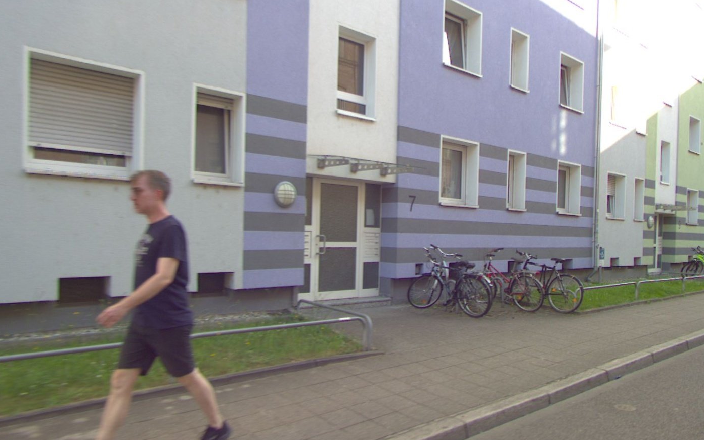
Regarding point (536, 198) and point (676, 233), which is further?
point (676, 233)

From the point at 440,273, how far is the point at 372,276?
4.74 feet

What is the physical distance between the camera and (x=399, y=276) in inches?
382

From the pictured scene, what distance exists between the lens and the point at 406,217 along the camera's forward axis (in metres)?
9.54

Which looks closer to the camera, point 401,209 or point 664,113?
point 401,209

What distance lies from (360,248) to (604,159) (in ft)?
30.1

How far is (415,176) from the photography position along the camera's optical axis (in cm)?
971

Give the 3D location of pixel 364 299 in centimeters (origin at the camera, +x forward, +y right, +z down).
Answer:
(907, 23, 140)

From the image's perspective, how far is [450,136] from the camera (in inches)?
409

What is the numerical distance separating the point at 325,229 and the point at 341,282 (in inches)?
39.1

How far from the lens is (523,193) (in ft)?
40.1

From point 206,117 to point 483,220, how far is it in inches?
249

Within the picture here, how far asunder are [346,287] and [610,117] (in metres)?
10.4

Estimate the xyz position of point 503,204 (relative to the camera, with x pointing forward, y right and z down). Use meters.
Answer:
(11.50, 3.50, -0.34)

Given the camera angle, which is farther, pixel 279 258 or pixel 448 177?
pixel 448 177

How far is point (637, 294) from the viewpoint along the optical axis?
1131 centimetres

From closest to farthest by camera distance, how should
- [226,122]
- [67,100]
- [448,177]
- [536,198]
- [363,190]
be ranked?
[67,100] < [226,122] < [363,190] < [448,177] < [536,198]

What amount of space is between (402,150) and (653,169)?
11836mm

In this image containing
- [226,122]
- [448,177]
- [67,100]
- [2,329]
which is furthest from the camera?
[448,177]

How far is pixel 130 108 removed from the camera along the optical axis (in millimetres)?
6722

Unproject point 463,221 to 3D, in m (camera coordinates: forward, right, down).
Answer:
(10.61, 2.38, 0.04)

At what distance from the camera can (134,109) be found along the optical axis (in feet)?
22.2

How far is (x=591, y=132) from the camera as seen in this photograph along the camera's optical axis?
14083 mm
